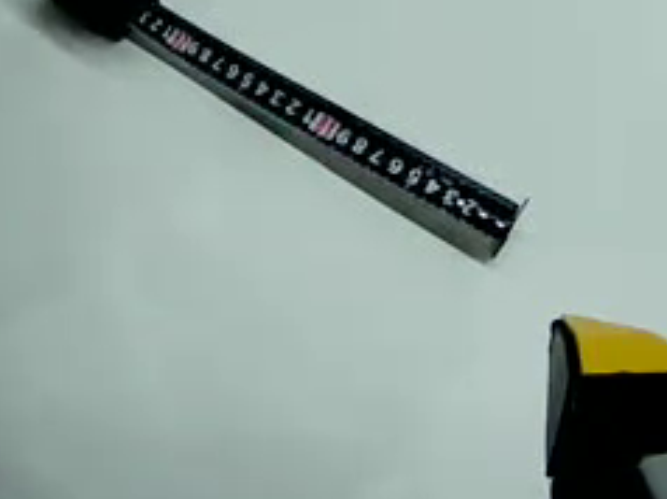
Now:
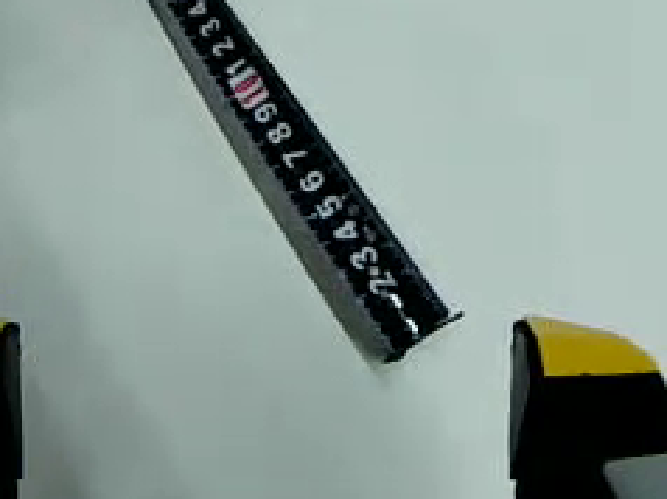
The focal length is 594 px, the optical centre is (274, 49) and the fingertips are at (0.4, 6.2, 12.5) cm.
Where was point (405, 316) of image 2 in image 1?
[495, 220]
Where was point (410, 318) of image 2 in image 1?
[498, 220]
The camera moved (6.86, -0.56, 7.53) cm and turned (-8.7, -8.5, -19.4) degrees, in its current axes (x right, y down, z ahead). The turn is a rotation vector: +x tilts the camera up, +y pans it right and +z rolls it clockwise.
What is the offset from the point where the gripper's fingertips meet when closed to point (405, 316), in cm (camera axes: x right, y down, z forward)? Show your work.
Same point in image 1: (495, 220)
Lens distortion: noticeable, but triangulation still works here
With the camera's turn undone = (495, 220) rotated by (8.7, 8.5, 19.4) degrees = (531, 213)
Shift in x = 531 - 405 = 126 px
Pixels from centre = 531 - 274 = 257 px
Depth = (focal length * move right - pixels from centre * move ahead) / shift = (594 * 6.86 - 257 * 7.53) / 126 = (4074.84 - 1935.21) / 126 = 2139.63 / 126 = 17.0 cm
Right of the camera ≈ 4.1 cm
Down from the camera ≈ 8.3 cm
From the fingertips = (right, down, depth) - fingertips = (4.1, 8.3, 17.0) - (0.4, 6.2, 12.5) = (3.7, 2.1, 4.5) cm
Would closing now pinch that exact spot? no
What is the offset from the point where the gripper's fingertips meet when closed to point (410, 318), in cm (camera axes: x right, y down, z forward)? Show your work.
Same point in image 1: (498, 220)
Lens distortion: noticeable, but triangulation still works here
With the camera's turn undone = (498, 220) rotated by (8.7, 8.5, 19.4) degrees = (534, 215)
Shift in x = 534 - 410 = 124 px
Pixels from centre = 534 - 274 = 260 px
Depth = (focal length * move right - pixels from centre * move ahead) / shift = (594 * 6.86 - 260 * 7.53) / 124 = (4074.84 - 1957.8) / 124 = 2117.04 / 124 = 17.1 cm
Right of the camera ≈ 4.3 cm
Down from the camera ≈ 8.6 cm
From the fingertips = (right, down, depth) - fingertips = (4.3, 8.6, 17.1) - (0.4, 6.2, 12.5) = (3.9, 2.4, 4.6) cm
Would closing now pinch that exact spot? no
